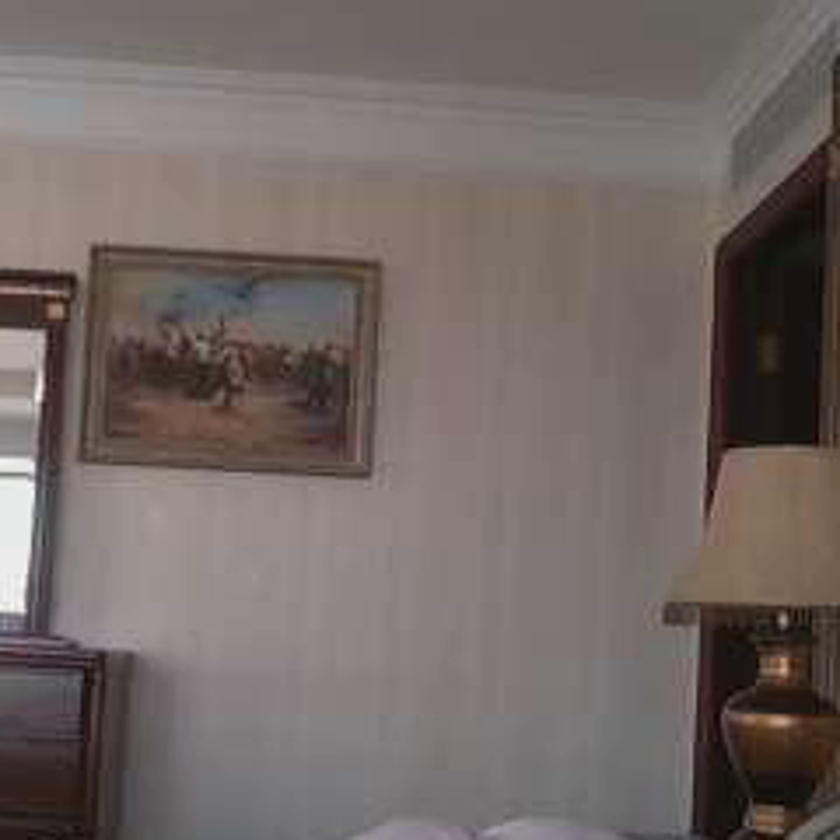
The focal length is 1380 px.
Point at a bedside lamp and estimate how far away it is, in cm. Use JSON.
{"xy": [789, 554], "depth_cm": 234.7}
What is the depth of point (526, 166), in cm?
381.4
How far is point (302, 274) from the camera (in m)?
3.77
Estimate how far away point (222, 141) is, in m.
3.79
